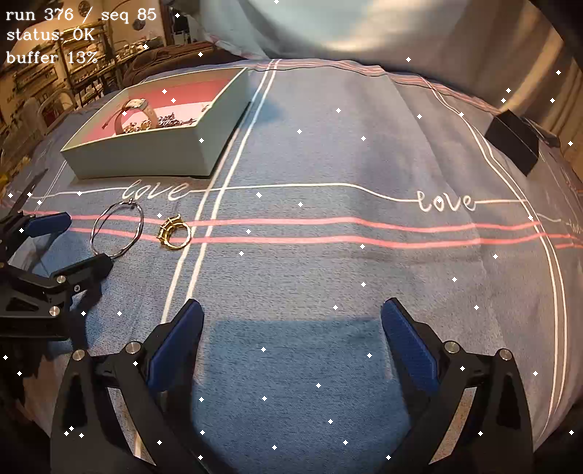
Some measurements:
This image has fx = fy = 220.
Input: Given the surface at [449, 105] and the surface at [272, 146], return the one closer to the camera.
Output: It looks like the surface at [272, 146] is nearer.
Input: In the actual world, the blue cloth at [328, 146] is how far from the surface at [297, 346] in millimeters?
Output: About 165 mm, straight-line.
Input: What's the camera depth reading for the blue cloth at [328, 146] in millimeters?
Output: Approximately 190 mm.
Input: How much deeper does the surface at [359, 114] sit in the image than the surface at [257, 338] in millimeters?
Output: About 120 mm further away.
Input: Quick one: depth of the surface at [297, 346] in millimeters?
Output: Depth: 101 mm.
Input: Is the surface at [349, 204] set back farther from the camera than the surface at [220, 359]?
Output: Yes
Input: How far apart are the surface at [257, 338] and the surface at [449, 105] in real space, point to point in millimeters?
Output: Just about 431 mm.
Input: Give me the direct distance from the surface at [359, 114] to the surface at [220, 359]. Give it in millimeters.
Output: 265 mm or so.
